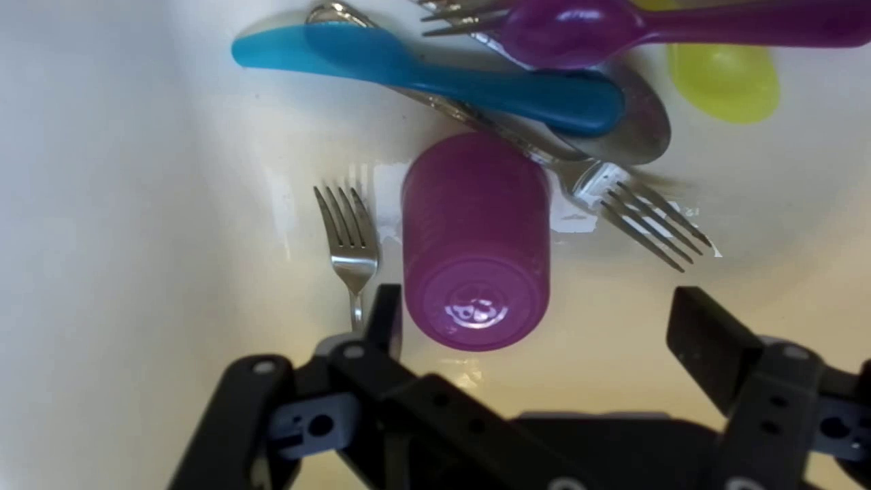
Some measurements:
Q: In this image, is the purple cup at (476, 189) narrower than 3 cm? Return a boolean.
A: False
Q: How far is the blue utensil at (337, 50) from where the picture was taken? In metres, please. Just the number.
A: 0.210
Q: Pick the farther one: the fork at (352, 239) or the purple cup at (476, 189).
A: fork
